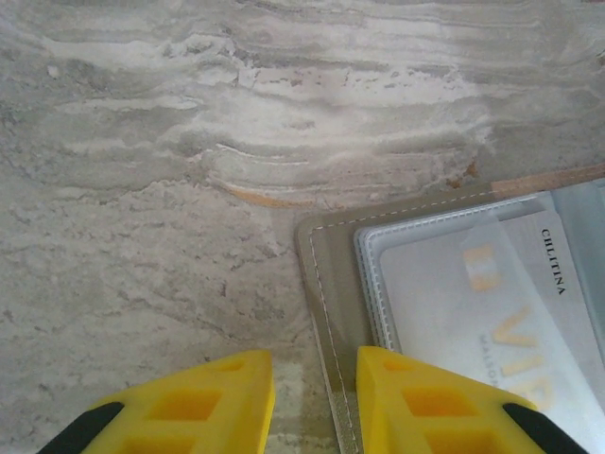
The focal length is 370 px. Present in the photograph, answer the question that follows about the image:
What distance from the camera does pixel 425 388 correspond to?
0.07 meters

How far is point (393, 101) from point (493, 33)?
4.4 centimetres

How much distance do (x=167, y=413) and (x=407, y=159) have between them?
3.41 inches

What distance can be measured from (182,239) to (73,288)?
2.7cm

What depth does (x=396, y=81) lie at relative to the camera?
0.359 ft

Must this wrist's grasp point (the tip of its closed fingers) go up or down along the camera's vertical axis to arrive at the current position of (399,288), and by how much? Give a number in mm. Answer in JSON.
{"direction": "up", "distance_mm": 19}

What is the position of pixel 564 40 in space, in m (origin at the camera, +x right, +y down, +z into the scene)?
(0.087, -0.063, 0.124)

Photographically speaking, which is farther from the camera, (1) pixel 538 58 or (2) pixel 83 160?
(1) pixel 538 58

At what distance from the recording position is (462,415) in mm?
64

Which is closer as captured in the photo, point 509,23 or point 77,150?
point 77,150

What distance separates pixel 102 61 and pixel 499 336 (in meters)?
0.12

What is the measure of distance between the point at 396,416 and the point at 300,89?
0.08 metres

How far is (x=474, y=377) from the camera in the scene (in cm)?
9.5

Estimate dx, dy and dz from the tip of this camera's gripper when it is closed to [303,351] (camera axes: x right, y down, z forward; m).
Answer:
(-0.002, -0.003, 0.003)

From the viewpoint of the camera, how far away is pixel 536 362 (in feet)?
0.32

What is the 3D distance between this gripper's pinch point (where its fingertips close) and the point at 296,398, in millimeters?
10

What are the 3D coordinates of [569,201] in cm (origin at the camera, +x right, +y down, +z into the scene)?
(7.6, -0.7, 10.6)

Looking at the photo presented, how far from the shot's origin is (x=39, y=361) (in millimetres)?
83

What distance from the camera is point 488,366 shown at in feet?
0.32

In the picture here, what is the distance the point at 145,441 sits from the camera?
0.189 ft

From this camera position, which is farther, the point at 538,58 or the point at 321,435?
the point at 538,58

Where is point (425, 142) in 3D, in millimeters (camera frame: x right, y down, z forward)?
(35, -25, 109)

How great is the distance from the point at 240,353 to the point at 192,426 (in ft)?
0.09

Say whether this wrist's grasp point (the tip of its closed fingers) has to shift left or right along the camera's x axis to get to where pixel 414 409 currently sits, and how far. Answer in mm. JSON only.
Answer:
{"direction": "right", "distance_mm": 19}

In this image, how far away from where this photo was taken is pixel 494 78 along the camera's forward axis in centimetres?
11.7
